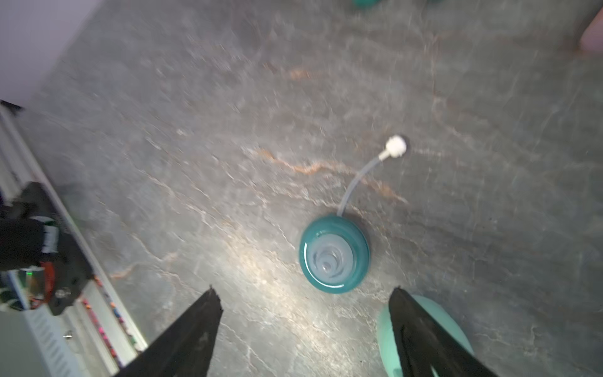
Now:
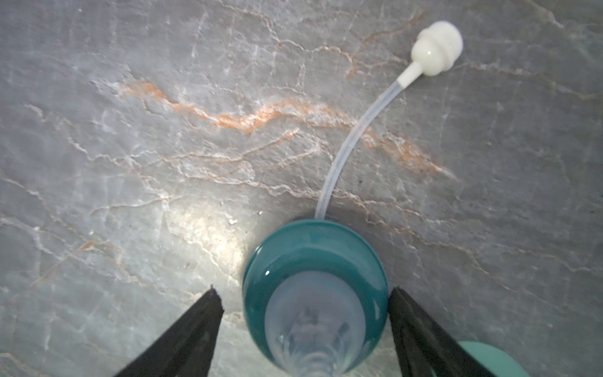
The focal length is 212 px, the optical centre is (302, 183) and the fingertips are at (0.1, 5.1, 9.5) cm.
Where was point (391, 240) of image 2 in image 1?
[374, 233]
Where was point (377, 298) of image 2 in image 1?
[363, 256]
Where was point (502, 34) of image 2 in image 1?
[430, 137]
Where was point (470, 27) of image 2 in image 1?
[414, 133]
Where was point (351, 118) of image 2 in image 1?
[356, 171]
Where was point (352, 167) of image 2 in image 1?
[355, 194]
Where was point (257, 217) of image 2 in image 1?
[307, 215]
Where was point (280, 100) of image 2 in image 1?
[323, 161]
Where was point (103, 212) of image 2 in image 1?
[235, 206]
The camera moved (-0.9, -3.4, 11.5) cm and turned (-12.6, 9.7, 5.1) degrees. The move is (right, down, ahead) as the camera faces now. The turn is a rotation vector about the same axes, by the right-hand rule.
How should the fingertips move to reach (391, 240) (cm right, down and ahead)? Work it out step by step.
Same point in image 1: (374, 233)
Lens distortion: small
Corrected for the turn = (374, 233) rotated by (12.6, -9.7, -5.1) degrees = (336, 180)
Shift in y = 180 - 240 = -60 px
Pixels from centre = 180 - 183 = -3 px
Depth = (focal length × move down - pixels from centre × move ahead) / shift = (212 × (-3.4) - (-3) × 11.5) / (-60) = (-720.8 - (-34.5)) / (-60) = -686.3 / (-60) = 11.4 cm
Right of the camera ≈ 4.8 cm
Down from the camera ≈ 2.9 cm
Offset = (right, down, depth) - fingertips = (4.8, 2.9, 11.4) - (0.1, 5.1, 9.5) = (4.7, -2.2, 1.9) cm
Between the fingers? no
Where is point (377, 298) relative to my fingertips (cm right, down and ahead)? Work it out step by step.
Same point in image 1: (363, 256)
Lens distortion: small
Corrected for the turn = (363, 256) rotated by (12.6, -9.7, -5.1) degrees = (327, 202)
Shift in y = 202 - 298 = -96 px
Pixels from centre = 202 - 183 = 19 px
Depth = (focal length × move down - pixels from centre × move ahead) / shift = (212 × (-3.4) - 19 × 11.5) / (-96) = (-720.8 - 218.5) / (-96) = -939.3 / (-96) = 9.8 cm
Right of the camera ≈ 3.4 cm
Down from the camera ≈ 5.0 cm
Offset = (right, down, depth) - fingertips = (3.4, 5.0, 9.8) - (0.1, 5.1, 9.5) = (3.3, -0.1, 0.3) cm
Between the fingers? maybe
